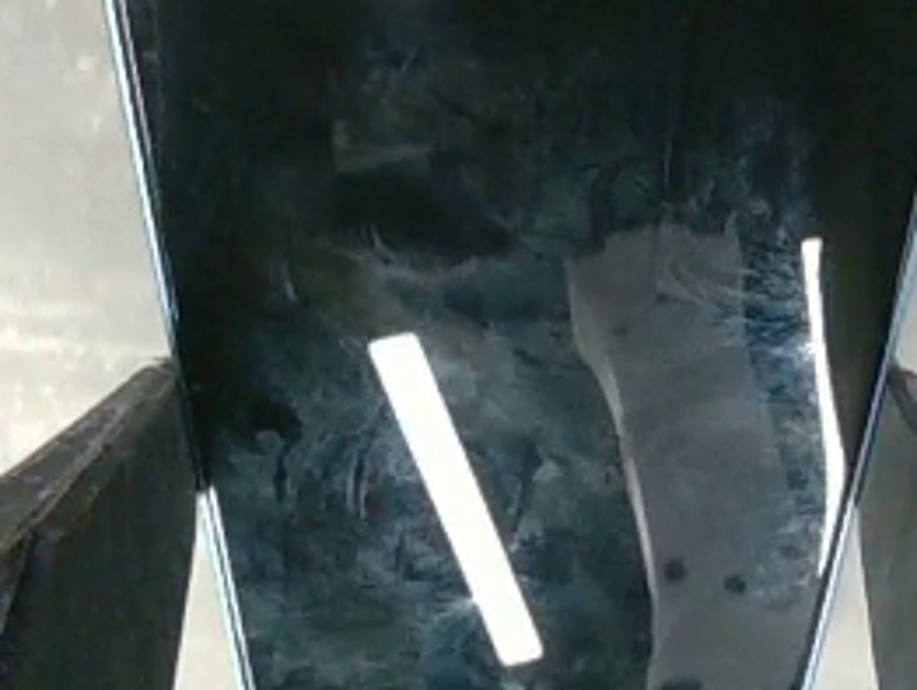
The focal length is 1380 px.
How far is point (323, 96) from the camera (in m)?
0.12
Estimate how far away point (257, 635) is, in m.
0.16
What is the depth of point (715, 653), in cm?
15.7
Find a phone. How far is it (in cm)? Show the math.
Position in the image: (544, 141)
Opposite edges: (170, 318), (887, 355)
Apparent size = sqrt((887 - 170)**2 + (355 - 318)**2) = 718 px
True size ~ 6.8 cm
Depth = focal length * true size / apparent size = 1380 * 6.8 / 718 = 13.1 cm
